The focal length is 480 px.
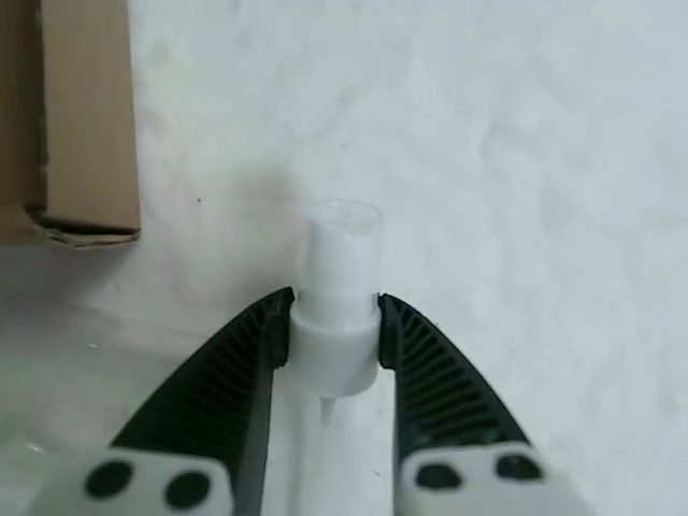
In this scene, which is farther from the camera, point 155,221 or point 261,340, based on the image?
point 155,221

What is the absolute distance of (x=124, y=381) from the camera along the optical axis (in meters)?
0.162

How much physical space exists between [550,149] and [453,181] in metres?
0.040

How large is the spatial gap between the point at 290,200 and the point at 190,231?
1.41 inches

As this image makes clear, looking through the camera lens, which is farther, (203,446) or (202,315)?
(202,315)

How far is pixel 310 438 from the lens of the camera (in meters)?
0.167

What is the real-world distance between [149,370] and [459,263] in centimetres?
11.3

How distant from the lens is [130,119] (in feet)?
0.515

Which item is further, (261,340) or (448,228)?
(448,228)

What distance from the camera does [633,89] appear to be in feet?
0.608

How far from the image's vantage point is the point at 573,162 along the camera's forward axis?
183 mm

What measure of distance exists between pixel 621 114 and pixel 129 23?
180 millimetres

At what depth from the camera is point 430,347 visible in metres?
0.115

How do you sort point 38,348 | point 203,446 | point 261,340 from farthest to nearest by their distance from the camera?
point 38,348 > point 261,340 > point 203,446

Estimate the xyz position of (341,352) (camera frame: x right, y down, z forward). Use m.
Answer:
(-0.003, 0.025, 0.128)

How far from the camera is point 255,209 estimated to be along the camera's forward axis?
6.64 inches

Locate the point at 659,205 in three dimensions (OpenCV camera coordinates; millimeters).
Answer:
(116, -20, 184)

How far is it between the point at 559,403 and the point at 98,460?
0.154 m

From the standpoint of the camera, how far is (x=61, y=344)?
161 millimetres

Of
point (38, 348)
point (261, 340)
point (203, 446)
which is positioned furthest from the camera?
point (38, 348)

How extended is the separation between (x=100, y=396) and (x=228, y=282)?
0.182 feet

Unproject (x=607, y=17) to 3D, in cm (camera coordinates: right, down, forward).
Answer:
(9.7, -9.2, 18.5)

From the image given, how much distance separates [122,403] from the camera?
0.161m
